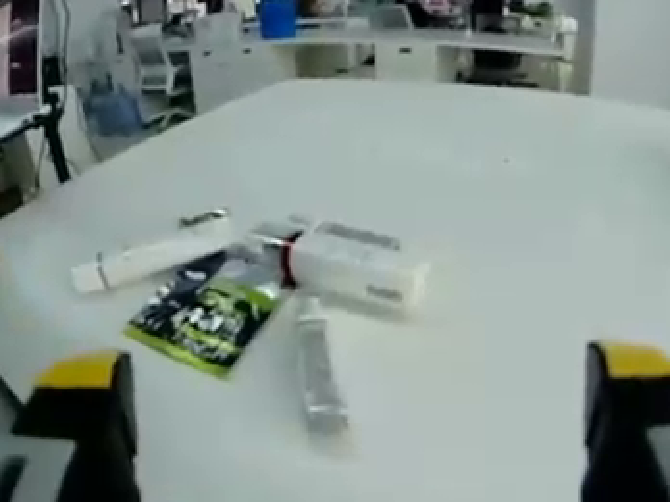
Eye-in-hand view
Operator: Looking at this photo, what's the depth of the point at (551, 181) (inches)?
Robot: 20.0
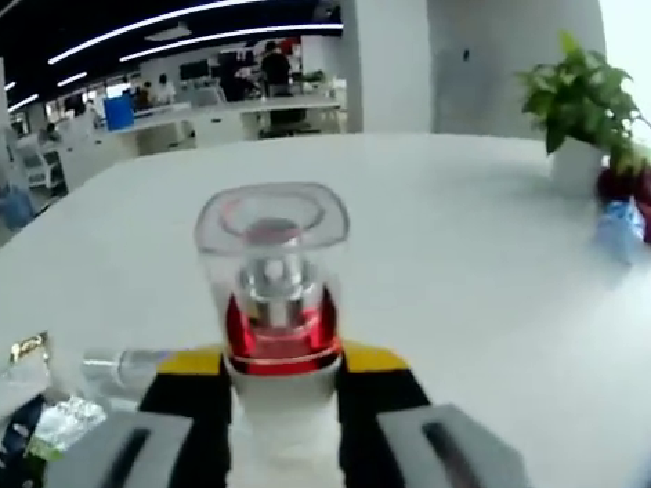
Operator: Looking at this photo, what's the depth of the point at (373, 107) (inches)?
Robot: 92.8
